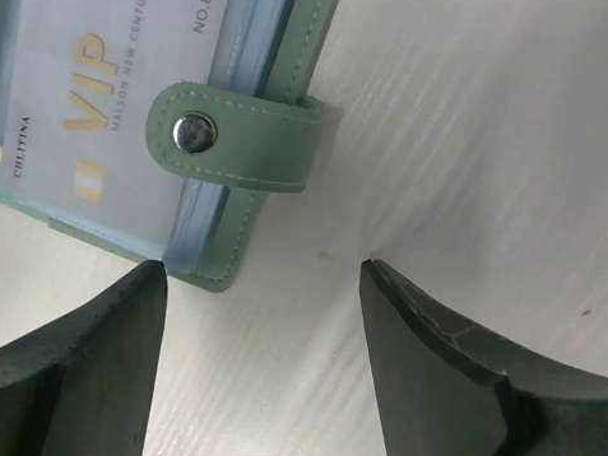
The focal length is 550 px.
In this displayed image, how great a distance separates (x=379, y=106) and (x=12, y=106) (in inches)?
3.91

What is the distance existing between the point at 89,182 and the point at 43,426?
9.3cm

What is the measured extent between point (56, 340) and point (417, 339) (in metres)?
0.060

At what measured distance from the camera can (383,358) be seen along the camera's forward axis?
0.407 feet

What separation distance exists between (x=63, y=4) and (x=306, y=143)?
0.239 ft

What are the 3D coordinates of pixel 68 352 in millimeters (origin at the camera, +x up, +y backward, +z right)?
(-19, -83, -36)

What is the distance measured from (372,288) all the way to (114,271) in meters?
0.080

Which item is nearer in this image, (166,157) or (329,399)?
(166,157)

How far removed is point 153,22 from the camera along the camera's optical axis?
0.437ft

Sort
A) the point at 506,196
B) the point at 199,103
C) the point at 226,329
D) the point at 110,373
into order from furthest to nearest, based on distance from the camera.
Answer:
1. the point at 226,329
2. the point at 506,196
3. the point at 199,103
4. the point at 110,373

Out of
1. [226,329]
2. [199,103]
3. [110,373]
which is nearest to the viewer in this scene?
[110,373]

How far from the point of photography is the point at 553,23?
0.132 m

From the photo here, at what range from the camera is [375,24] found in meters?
0.136

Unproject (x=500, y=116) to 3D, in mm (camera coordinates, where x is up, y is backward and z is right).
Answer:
(28, -139, 48)

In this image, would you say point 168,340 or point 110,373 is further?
point 168,340

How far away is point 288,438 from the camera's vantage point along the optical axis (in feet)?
0.569

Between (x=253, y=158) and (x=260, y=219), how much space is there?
0.099ft

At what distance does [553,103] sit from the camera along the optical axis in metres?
0.137

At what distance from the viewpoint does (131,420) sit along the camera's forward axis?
0.111m

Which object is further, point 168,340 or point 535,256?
point 168,340

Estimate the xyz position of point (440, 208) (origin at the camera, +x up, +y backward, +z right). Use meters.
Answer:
(0.005, -0.147, 0.035)

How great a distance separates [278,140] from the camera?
12.8cm

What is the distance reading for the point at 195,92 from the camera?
0.121m
